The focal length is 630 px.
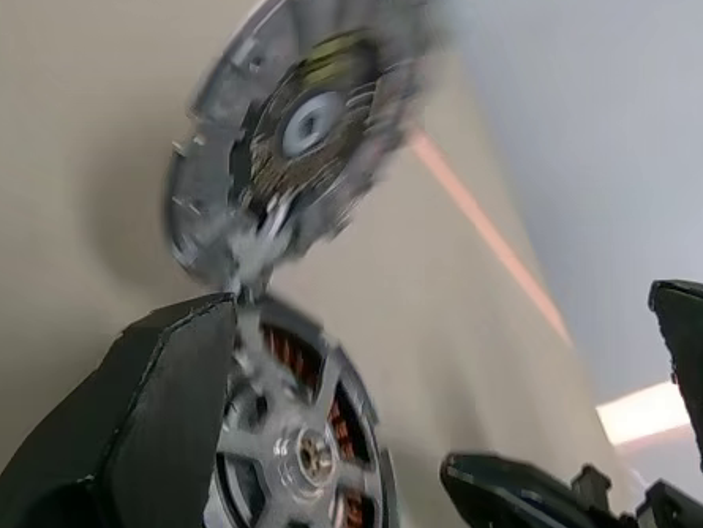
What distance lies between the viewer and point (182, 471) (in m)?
0.079

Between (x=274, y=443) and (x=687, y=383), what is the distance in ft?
0.297

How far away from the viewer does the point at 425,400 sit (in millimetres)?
288

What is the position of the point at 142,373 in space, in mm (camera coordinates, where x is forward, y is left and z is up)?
(72, 24, -12)

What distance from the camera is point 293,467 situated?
0.492 feet

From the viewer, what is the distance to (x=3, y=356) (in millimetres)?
122

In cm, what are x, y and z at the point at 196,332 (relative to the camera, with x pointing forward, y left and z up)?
(8.8, 2.2, -1.0)

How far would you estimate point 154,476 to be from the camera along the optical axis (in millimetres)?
70

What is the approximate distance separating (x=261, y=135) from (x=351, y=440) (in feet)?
0.303

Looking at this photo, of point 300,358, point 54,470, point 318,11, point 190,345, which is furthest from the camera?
point 300,358

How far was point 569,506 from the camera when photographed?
226 millimetres

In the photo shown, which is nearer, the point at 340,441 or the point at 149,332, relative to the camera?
the point at 149,332

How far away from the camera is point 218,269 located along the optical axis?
0.147 metres

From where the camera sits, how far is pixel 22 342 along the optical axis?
0.127 metres

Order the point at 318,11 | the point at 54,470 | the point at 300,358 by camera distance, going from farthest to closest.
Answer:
the point at 300,358 > the point at 318,11 > the point at 54,470

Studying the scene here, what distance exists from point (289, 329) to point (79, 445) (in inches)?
4.03

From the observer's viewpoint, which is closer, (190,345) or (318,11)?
(190,345)

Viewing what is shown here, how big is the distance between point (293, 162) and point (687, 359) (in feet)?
0.296

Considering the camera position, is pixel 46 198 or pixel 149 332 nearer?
pixel 149 332

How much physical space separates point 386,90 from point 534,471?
0.157m

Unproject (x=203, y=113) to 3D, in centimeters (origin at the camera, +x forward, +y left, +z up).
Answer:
(10.9, 2.6, 2.6)

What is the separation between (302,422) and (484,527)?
0.116 m

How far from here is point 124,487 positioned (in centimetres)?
6.4
